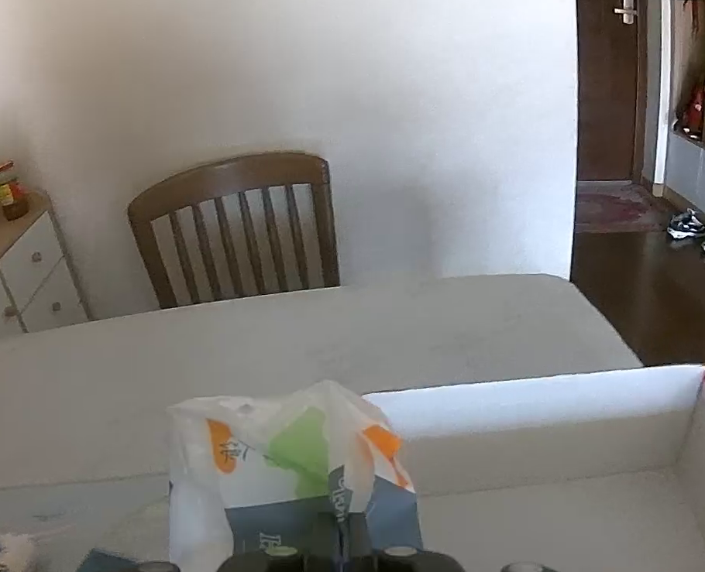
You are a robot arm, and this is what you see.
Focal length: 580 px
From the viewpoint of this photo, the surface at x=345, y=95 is 1.27 m away.
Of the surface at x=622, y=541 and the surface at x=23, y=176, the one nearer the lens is the surface at x=622, y=541.
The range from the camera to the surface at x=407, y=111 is 1.30 m.
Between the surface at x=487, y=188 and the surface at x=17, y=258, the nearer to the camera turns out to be the surface at x=17, y=258.
